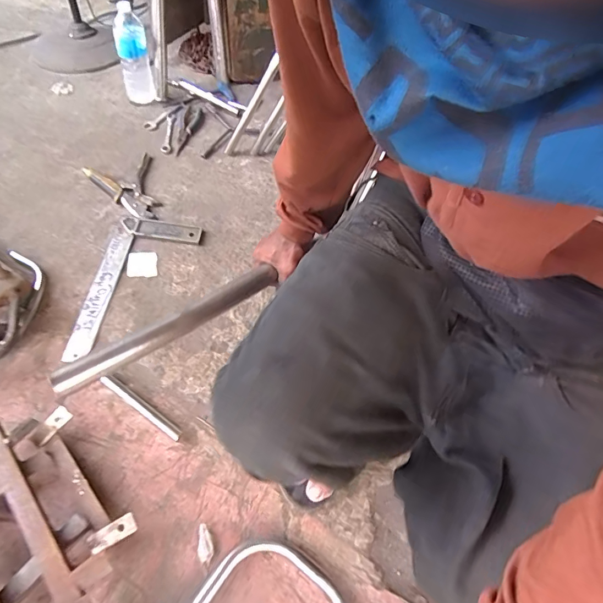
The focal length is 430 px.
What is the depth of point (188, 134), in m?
1.174
